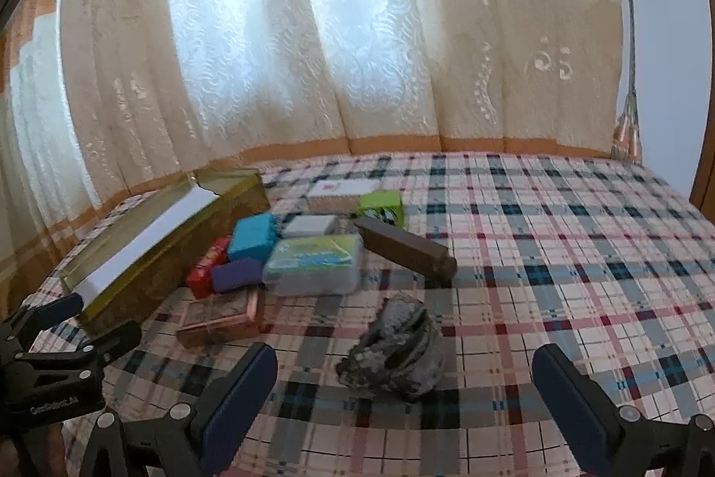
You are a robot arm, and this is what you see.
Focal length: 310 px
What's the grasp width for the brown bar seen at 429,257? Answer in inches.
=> roughly 1.1 inches
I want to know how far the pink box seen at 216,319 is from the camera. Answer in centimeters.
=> Approximately 19.6 centimeters.
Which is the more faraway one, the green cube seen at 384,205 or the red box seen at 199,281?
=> Farther: the green cube
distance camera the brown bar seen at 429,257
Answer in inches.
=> It's roughly 9.1 inches from the lens.
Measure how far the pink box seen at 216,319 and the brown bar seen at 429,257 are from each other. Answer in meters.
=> Around 0.168 meters, point to point.
